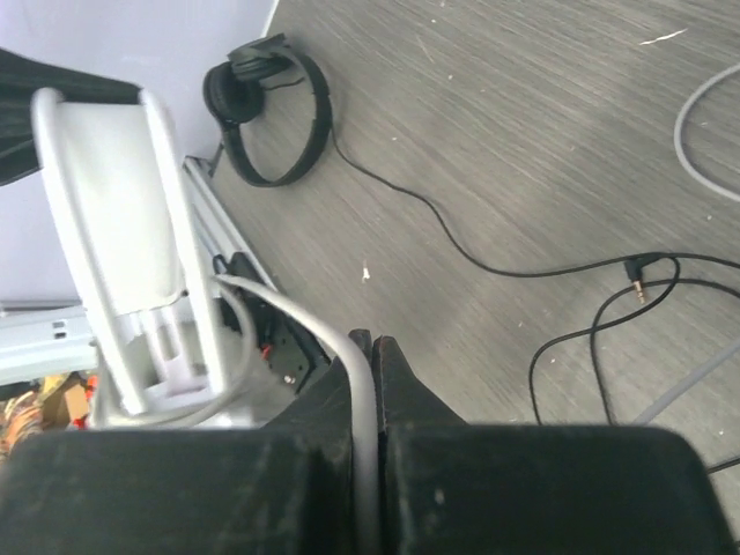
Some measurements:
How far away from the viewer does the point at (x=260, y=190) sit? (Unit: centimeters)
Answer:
61.5 cm
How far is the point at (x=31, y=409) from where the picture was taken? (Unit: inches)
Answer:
123.5 in
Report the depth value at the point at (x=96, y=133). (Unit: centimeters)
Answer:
17.4 cm
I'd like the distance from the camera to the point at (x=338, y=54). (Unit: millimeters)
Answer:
512 mm
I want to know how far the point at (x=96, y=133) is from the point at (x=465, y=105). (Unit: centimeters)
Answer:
29.7 cm
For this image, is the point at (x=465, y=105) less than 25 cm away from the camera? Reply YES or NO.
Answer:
NO
